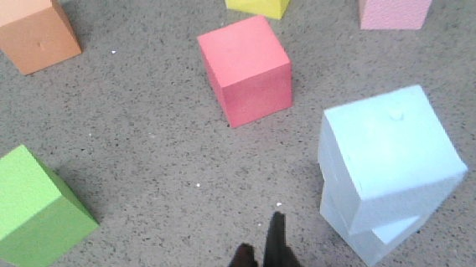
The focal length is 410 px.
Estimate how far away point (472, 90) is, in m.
0.38
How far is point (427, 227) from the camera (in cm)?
32.6
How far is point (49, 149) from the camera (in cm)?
38.0
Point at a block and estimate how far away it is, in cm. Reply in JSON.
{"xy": [246, 60], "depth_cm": 33.6}
